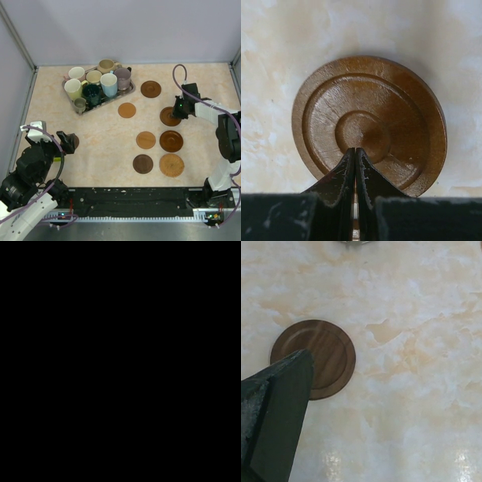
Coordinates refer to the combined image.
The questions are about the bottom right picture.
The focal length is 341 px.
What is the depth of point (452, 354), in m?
0.416
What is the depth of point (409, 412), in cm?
37.4
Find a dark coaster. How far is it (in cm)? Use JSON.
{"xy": [329, 348], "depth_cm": 37.8}
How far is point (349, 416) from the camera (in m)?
0.358
